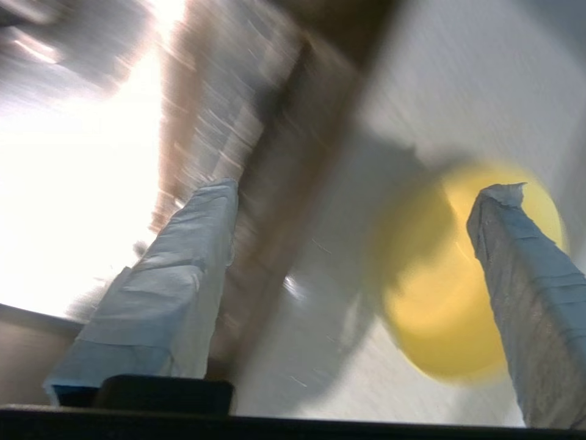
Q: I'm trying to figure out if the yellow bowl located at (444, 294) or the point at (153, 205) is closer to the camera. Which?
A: Going with the yellow bowl located at (444, 294).
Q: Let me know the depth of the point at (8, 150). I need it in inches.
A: Around 14.2 inches.
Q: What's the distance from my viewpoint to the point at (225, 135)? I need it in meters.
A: Somewhere near 0.406 meters.
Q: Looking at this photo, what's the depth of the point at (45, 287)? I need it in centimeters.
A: Close to 37.7 centimeters.
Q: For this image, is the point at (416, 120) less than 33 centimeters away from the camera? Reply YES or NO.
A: YES
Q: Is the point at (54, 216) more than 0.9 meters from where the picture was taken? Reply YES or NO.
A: NO
